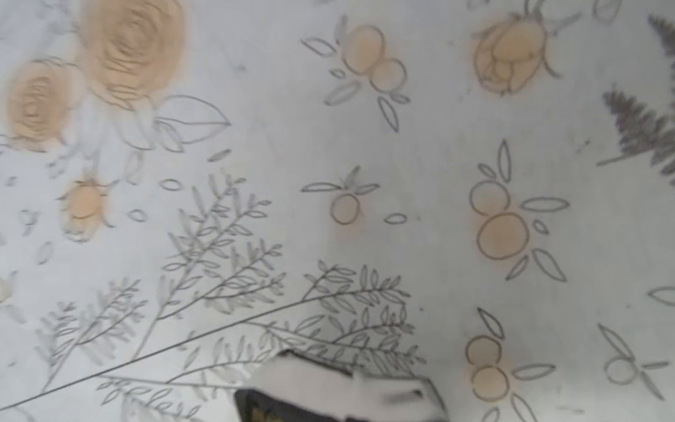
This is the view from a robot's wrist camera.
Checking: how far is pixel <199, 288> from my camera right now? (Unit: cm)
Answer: Roughly 13 centimeters
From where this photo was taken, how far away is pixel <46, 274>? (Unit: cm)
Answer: Roughly 15 centimeters
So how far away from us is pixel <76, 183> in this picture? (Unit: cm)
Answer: Roughly 15 centimeters
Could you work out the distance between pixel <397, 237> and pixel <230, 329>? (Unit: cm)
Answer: Roughly 6 centimeters
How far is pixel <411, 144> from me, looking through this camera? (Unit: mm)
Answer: Roughly 119 millimeters
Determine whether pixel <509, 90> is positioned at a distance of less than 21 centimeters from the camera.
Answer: Yes
